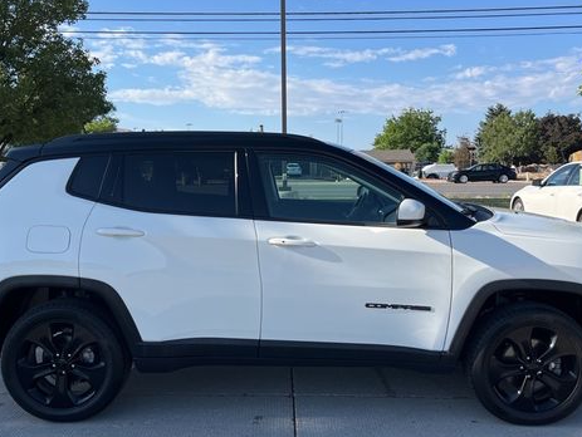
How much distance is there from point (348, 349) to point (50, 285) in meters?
1.84

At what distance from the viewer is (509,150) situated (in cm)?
6436

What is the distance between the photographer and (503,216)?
13.3 feet

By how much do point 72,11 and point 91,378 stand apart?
58.3 feet

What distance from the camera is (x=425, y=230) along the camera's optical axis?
356 centimetres

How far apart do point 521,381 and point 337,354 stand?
1.15 meters

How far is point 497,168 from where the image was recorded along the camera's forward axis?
166 ft

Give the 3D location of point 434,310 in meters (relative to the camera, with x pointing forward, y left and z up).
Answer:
(3.57, -0.85, -0.55)

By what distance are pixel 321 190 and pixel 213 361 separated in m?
1.26

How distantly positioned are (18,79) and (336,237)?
16719mm

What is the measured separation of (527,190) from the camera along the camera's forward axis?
1161 centimetres

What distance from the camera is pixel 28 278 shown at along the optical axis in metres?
3.64

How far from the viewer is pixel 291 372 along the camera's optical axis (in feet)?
15.2

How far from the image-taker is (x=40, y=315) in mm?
3669

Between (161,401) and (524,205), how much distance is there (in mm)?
9405

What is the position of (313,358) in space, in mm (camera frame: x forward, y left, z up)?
(3650, -137, -846)

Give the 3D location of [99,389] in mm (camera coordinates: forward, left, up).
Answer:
(3731, 1176, -1057)

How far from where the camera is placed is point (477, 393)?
3.70m
